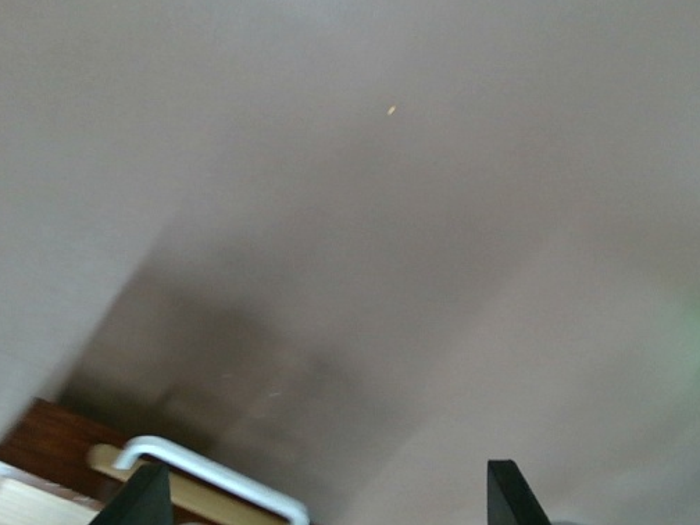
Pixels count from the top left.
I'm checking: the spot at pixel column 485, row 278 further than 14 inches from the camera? Yes
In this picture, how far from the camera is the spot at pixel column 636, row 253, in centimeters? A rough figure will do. Around 56 centimeters.
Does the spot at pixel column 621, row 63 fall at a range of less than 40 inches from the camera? Yes
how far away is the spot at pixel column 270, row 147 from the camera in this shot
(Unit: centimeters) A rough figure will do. Around 48 centimeters.
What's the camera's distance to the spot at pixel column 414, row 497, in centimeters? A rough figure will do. Roughly 66 centimeters from the viewpoint.
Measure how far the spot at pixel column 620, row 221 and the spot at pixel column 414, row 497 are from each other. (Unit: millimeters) That's roughly 408 millimeters.
